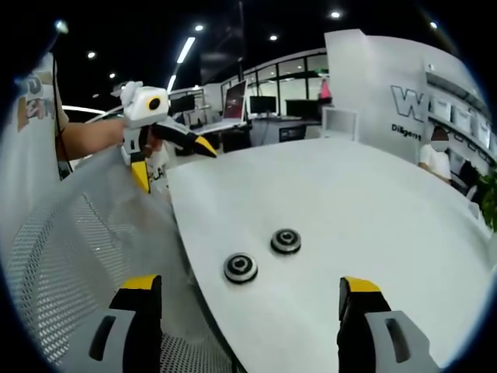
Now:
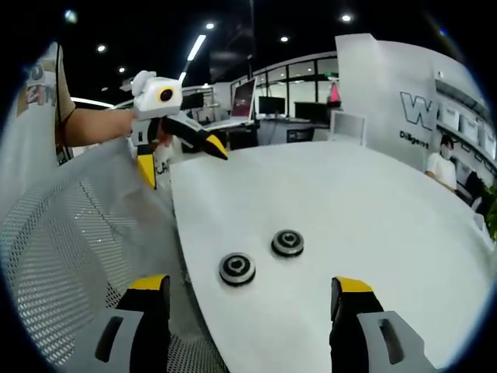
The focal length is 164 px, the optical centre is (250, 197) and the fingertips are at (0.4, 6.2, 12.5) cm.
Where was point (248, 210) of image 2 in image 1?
[246, 211]
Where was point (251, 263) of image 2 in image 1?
[253, 262]
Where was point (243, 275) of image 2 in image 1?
[246, 273]
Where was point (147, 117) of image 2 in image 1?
[138, 126]
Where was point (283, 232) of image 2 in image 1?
[280, 231]
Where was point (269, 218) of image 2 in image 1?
[267, 218]
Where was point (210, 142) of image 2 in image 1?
[199, 143]
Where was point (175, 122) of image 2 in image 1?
[164, 127]
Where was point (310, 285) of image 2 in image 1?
[309, 280]
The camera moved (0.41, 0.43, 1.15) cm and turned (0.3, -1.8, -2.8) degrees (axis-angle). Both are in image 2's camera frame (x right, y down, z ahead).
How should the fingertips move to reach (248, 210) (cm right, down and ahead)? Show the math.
Same point in image 1: (246, 211)
Lens distortion: small
Corrected for the turn = (246, 211) rotated by (-0.3, 1.8, 2.8) degrees = (250, 212)
Parallax in x = 250 - 248 = 2 px, too small to triangulate
Depth ≈ 30.0 cm
Right of the camera = (x - centre x) × depth / focal length = (248 - 250) × 30.0 / 164 = -0.4 cm
Down from the camera = (y - centre y) × depth / focal length = (210 - 197) × 30.0 / 164 = 2.4 cm
From the fingertips = (right, down, depth) - fingertips = (-0.4, 2.4, 30.0) - (0.4, 6.2, 12.5) = (-0.8, -3.8, 17.5) cm
If I closed now, would that point be between the fingertips? no
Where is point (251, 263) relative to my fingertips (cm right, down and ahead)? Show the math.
Same point in image 1: (253, 262)
Lens distortion: small
Corrected for the turn = (253, 262) rotated by (-0.3, 1.8, 2.8) degrees = (255, 263)
Parallax in x = 255 - 251 = 4 px, too small to triangulate
Depth ≈ 17.6 cm
Right of the camera ≈ 0.1 cm
Down from the camera ≈ 7.6 cm
From the fingertips = (right, down, depth) - fingertips = (0.1, 7.6, 17.6) - (0.4, 6.2, 12.5) = (-0.3, 1.4, 5.1) cm
If I closed now, would that point be between the fingertips? no
